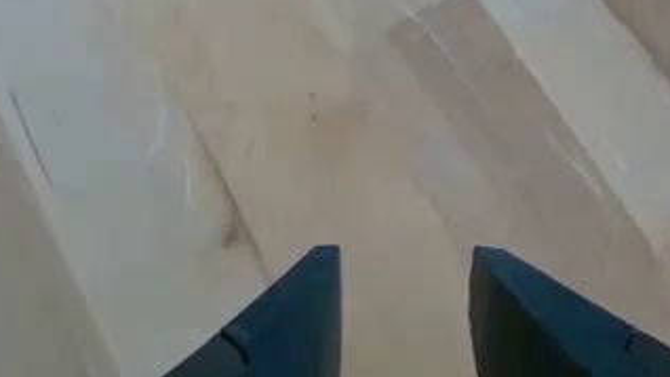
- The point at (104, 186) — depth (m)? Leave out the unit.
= 0.185
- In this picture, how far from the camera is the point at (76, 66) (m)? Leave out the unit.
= 0.194
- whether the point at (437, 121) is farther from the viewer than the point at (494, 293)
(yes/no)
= yes
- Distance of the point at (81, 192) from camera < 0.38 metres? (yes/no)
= yes
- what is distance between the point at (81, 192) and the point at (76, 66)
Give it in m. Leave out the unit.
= 0.037
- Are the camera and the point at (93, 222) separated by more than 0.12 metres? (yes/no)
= yes
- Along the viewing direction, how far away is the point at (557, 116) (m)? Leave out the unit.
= 0.186
